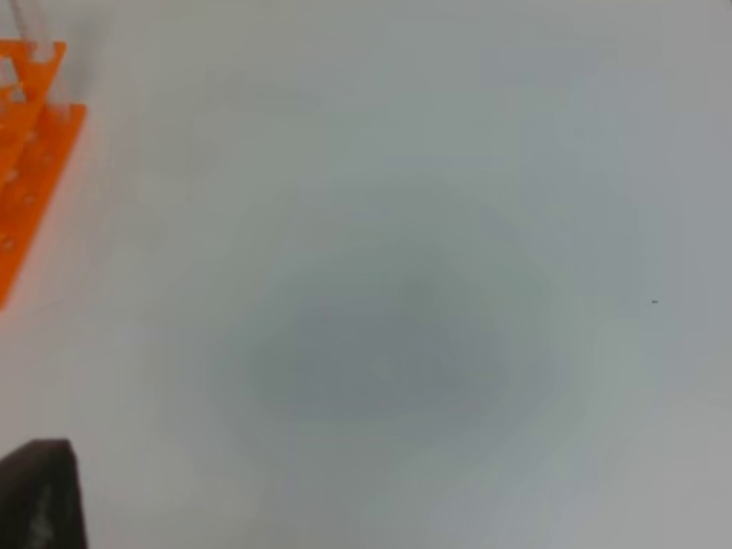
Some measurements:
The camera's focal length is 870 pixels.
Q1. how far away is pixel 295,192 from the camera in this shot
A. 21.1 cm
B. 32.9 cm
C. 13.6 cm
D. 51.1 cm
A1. D.

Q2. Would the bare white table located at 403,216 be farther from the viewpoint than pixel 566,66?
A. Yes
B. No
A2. B.

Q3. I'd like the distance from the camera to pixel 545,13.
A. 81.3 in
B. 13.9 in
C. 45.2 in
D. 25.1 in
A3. D.

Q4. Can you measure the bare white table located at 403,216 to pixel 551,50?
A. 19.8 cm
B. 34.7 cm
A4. A.

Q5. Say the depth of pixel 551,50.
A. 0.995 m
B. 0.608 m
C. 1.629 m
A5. B.

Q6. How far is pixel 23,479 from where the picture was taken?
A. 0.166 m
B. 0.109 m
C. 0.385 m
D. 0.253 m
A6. B.

